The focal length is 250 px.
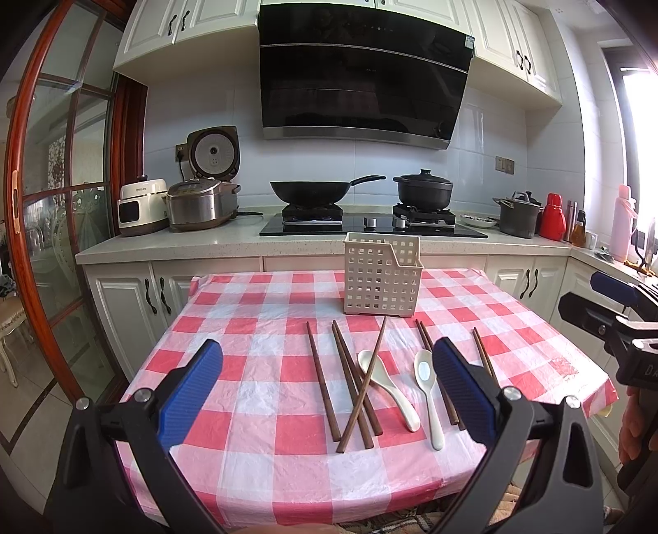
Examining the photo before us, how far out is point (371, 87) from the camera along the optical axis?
2.797 feet

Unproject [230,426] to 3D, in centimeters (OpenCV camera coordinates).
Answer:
(-11.5, 18.3, 24.0)

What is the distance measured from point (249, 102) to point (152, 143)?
587 millimetres

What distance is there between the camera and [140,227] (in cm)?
81.3

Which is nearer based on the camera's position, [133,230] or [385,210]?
[133,230]

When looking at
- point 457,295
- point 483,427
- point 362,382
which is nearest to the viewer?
point 483,427

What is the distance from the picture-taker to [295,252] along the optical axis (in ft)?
2.233

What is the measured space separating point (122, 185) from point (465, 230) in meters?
1.686

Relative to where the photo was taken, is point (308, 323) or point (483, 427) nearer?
point (483, 427)

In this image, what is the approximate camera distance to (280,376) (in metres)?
0.331

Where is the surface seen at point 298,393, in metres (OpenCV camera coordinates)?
(-0.039, 0.160, 0.302)

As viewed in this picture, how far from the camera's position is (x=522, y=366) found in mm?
309

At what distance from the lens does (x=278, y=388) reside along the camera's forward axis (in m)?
0.307

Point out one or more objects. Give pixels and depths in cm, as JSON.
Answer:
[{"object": "white basket", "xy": [381, 284], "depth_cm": 46.2}, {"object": "checked tablecloth", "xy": [255, 394], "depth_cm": 29.5}]

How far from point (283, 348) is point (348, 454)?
20.9cm

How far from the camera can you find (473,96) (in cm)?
105.1

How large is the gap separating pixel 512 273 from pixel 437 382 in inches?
30.35

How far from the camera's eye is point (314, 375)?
0.336 metres
